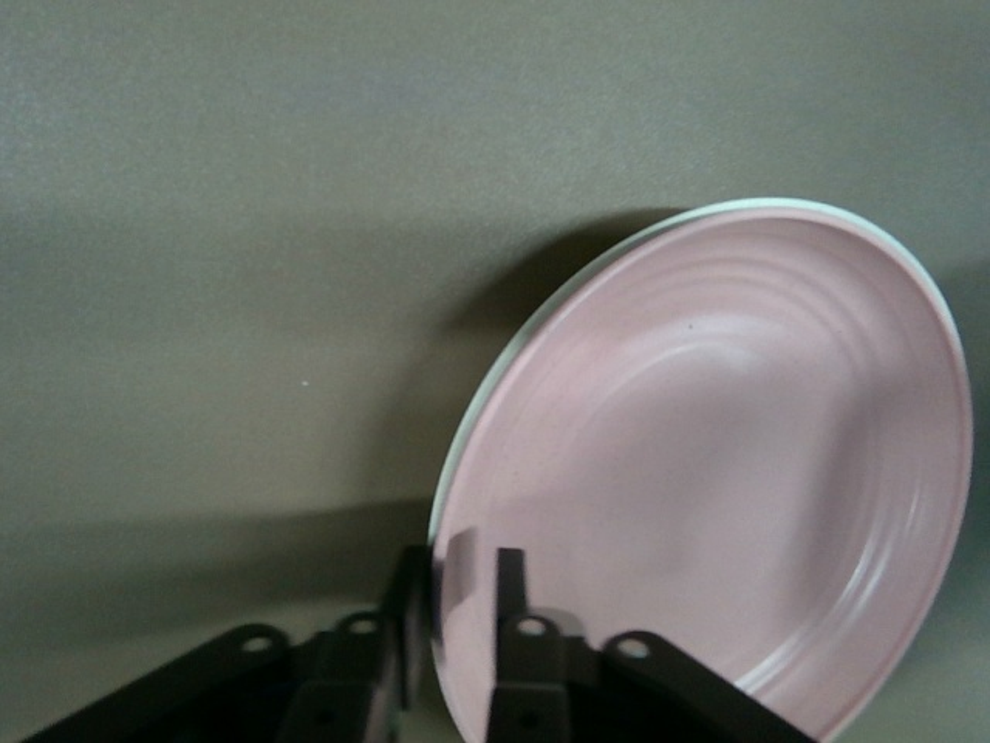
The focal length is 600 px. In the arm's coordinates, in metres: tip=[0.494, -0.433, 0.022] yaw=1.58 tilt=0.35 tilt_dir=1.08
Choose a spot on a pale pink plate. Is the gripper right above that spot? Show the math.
Pale pink plate: pixel (716, 441)
Where the gripper would land: (462, 605)
Gap right in the image: about 0.084 m
Gap up in the image: about 0.035 m
Image right, in the arm's axes = (cos(yaw), sin(yaw)) = (cos(1.58), sin(1.58)) = (-0.009, 1.000)
Image up, in the arm's axes = (-sin(yaw), cos(yaw)) = (-1.000, -0.009)
Move = gap right * image right + gap up * image up = 0.084 * (-0.009, 1.000) + 0.035 * (-1.000, -0.009) = (-0.036, 0.084) m
New position = tip + move = (0.494, -0.433) + (-0.036, 0.084) = (0.458, -0.349) m
Distance to move = sqrt((-0.036)^2 + 0.084^2) = 0.091 m
Lined up (within 0.02 m)? 0.091 >= 0.02, so no
